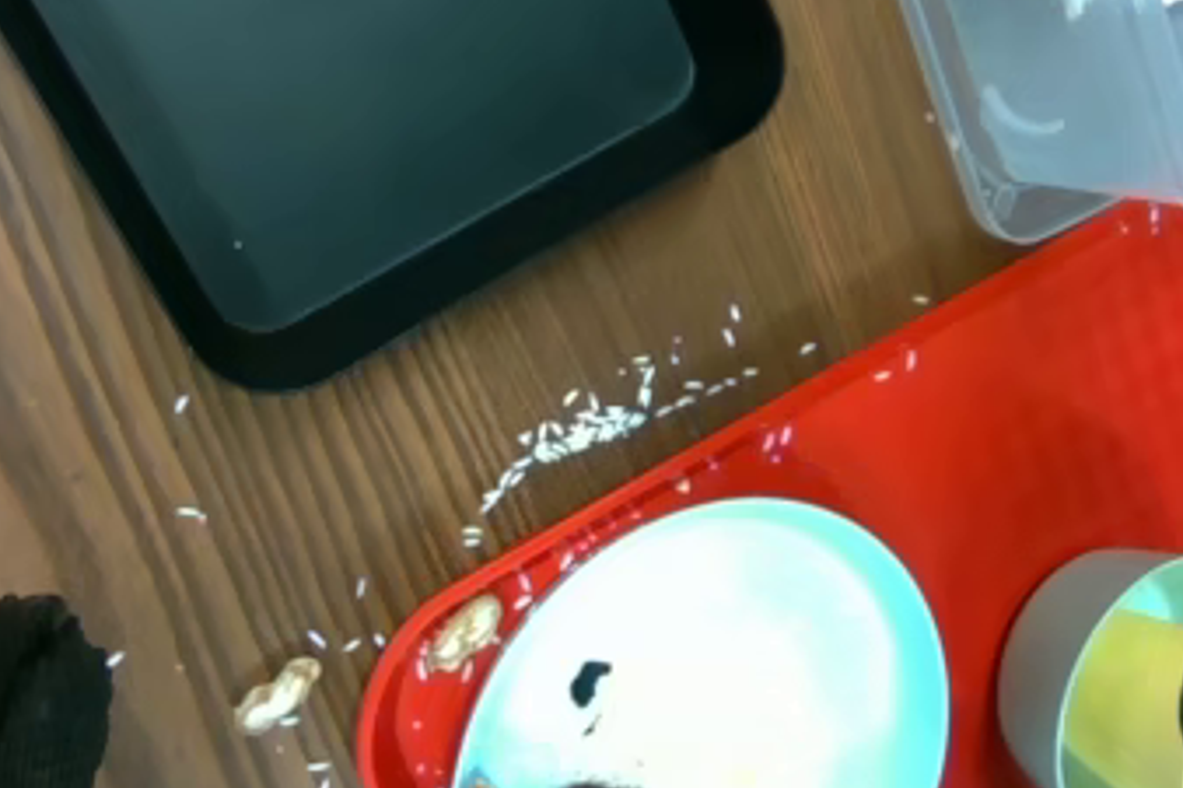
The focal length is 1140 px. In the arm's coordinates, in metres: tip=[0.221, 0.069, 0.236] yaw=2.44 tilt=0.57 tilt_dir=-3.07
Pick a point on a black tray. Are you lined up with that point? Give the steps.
Black tray: pixel (313, 229)
Where the gripper would land: (272, 314)
Offset right in the image ≈ 0.011 m
Offset up in the image ≈ 0.024 m
Image right, in the arm's axes = (cos(yaw), sin(yaw)) = (cos(2.44), sin(2.44)) = (-0.764, 0.645)
Image up, in the arm's axes = (-sin(yaw), cos(yaw)) = (-0.645, -0.764)
Move = offset right × image right + offset up × image up = 0.011 × (-0.764, 0.645) + 0.024 × (-0.645, -0.764) = (-0.024, -0.011) m
Target = tip + move = (0.221, 0.069) + (-0.024, -0.011) = (0.197, 0.058) m
Distance to move = √((-0.024)² + (-0.011)²) = 0.026 m
Lined up (within 0.02 m)? 0.026 ≥ 0.02, so no
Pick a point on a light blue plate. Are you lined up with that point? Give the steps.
Light blue plate: pixel (764, 719)
Where the gripper would land: (272, 314)
Offset right in the image ≈ 0.160 m
Offset up in the image ≈ -0.148 m
Image right, in the arm's axes = (cos(yaw), sin(yaw)) = (cos(2.44), sin(2.44)) = (-0.764, 0.645)
Image up, in the arm's axes = (-sin(yaw), cos(yaw)) = (-0.645, -0.764)
Move = offset right × image right + offset up × image up = 0.160 × (-0.764, 0.645) + (-0.148) × (-0.645, -0.764) = (-0.027, 0.216) m
Target = tip + move = (0.221, 0.069) + (-0.027, 0.216) = (0.194, 0.285) m
Distance to move = √((-0.027)² + 0.216²) = 0.218 m
Lined up (within 0.02 m)? 0.218 ≥ 0.02, so no
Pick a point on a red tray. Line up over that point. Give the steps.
Red tray: pixel (1076, 415)
Where the gripper would land: (272, 314)
Offset right in the image ≈ 0.305 m
Offset up in the image ≈ -0.053 m
Image right, in the arm's axes = (cos(yaw), sin(yaw)) = (cos(2.44), sin(2.44)) = (-0.764, 0.645)
Image up, in the arm's axes = (-sin(yaw), cos(yaw)) = (-0.645, -0.764)
Move = offset right × image right + offset up × image up = 0.305 × (-0.764, 0.645) + (-0.053) × (-0.645, -0.764) = (-0.199, 0.237) m
Target = tip + move = (0.221, 0.069) + (-0.199, 0.237) = (0.022, 0.306) m
Distance to move = √((-0.199)² + 0.237²) = 0.309 m
Lined up to begin with (within 0.02 m)? 0.309 ≥ 0.02, so no
